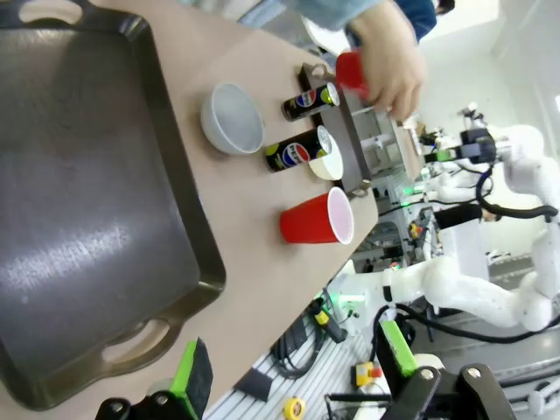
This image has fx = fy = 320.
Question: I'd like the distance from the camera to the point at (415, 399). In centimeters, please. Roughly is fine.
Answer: About 7cm

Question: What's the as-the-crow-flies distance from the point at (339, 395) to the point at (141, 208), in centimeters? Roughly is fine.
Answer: About 65cm

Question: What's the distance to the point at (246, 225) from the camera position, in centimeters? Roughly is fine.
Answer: About 48cm

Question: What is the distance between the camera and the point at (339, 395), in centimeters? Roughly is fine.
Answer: About 69cm

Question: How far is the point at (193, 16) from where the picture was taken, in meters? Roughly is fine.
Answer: About 0.47m

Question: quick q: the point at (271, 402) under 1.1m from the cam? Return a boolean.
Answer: True

